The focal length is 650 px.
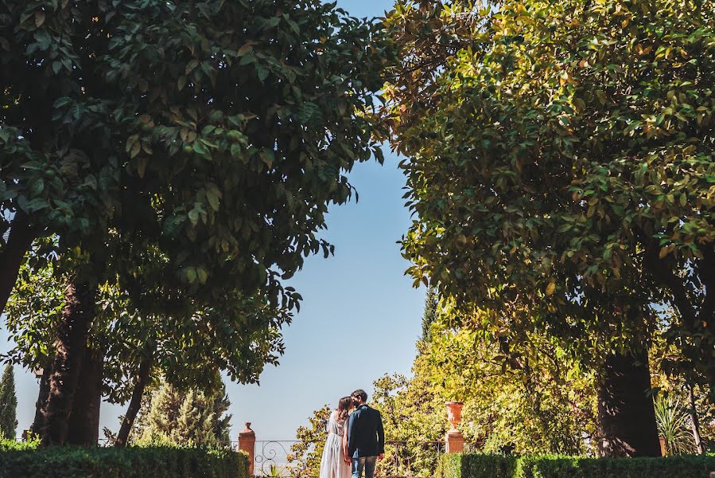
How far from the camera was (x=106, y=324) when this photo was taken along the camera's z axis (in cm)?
1281

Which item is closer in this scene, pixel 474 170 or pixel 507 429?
pixel 474 170

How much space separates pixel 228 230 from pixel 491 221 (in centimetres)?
352

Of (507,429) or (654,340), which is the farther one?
(507,429)

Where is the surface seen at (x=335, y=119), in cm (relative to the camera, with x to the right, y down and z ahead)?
(-24, -127, 689)

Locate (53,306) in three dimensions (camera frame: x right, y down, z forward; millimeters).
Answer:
(-6770, 1498, 14469)

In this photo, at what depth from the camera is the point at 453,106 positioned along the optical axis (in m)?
9.07

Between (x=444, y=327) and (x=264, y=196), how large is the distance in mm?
7675

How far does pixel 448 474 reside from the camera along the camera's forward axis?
16.4 meters

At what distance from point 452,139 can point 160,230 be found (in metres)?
4.05

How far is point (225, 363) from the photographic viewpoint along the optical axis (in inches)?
666

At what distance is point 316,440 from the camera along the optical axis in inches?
787

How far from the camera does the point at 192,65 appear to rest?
5637 mm

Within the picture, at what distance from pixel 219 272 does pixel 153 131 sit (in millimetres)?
1818

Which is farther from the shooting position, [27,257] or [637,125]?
[27,257]

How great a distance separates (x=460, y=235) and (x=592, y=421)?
9955 millimetres

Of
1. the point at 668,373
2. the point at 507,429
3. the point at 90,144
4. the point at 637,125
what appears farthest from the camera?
the point at 507,429

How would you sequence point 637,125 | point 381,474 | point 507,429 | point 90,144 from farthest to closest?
point 381,474
point 507,429
point 637,125
point 90,144

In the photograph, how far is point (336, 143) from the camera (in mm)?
6824

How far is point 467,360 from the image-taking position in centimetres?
1386

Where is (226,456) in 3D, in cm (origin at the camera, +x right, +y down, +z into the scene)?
(-267, 440, 1320)

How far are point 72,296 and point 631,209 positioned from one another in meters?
8.38

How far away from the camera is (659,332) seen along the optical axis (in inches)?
559
